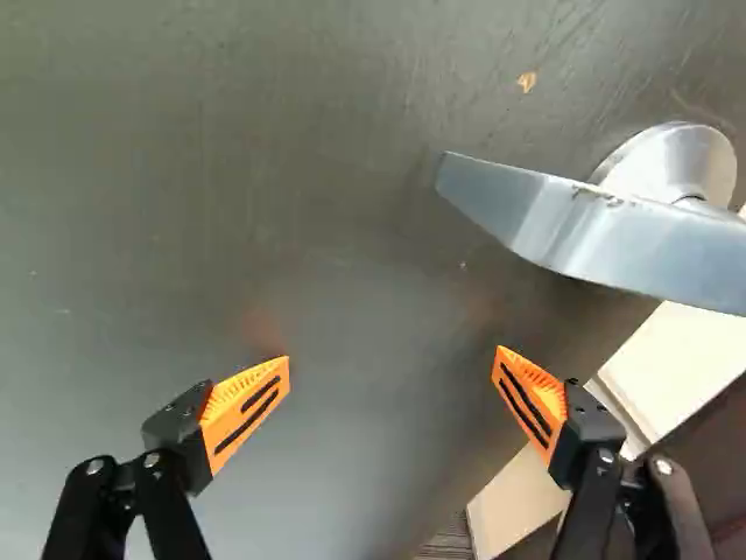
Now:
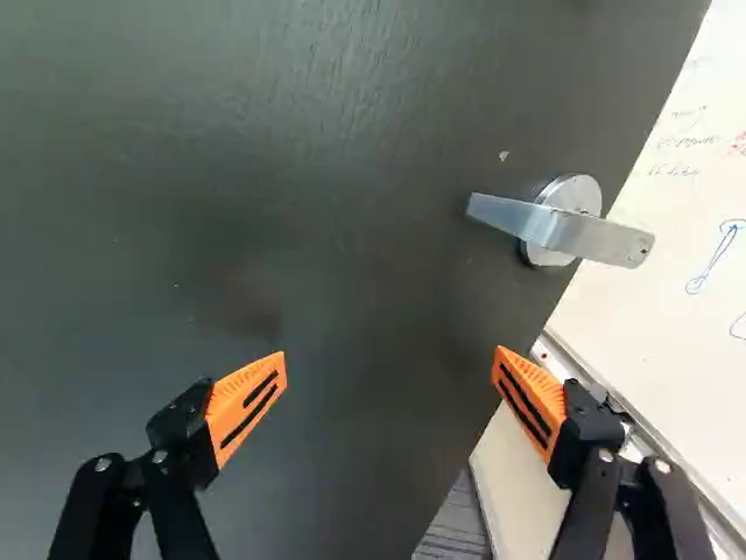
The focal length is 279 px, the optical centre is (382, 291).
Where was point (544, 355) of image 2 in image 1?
hidden
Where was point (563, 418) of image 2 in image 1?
on the gripper
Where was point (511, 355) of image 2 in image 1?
on the gripper
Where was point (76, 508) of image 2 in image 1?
on the gripper
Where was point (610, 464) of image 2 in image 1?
on the gripper
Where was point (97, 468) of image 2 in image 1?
on the gripper
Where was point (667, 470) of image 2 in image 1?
on the gripper
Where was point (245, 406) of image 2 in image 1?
on the gripper
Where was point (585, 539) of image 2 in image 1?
on the gripper
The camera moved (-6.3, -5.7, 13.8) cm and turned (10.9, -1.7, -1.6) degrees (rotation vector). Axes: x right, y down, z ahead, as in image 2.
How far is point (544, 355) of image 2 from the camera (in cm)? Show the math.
Match in image 1: hidden, so can't triangulate
Depth by eye ≈ 67.9 cm
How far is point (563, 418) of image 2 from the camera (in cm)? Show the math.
Match in image 1: it moves with the camera, so can't triangulate
Depth by eye ≈ 11.7 cm
